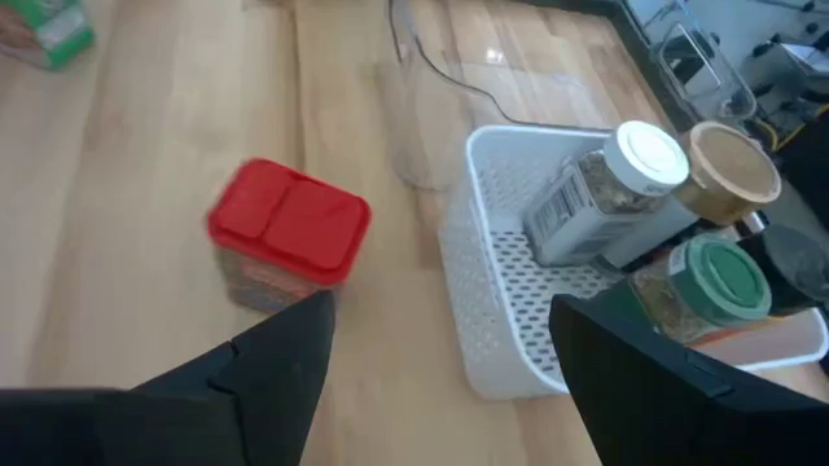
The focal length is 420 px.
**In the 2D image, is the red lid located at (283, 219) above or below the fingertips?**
above

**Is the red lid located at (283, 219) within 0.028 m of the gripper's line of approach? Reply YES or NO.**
NO

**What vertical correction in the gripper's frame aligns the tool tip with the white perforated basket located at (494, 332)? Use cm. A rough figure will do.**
down by 6 cm

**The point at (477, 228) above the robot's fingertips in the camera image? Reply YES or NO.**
YES

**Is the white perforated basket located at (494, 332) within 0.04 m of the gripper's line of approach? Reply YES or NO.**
NO

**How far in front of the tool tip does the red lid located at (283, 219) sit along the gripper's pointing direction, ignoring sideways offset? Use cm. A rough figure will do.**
8 cm

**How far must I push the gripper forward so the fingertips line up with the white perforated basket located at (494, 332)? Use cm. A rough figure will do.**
8 cm

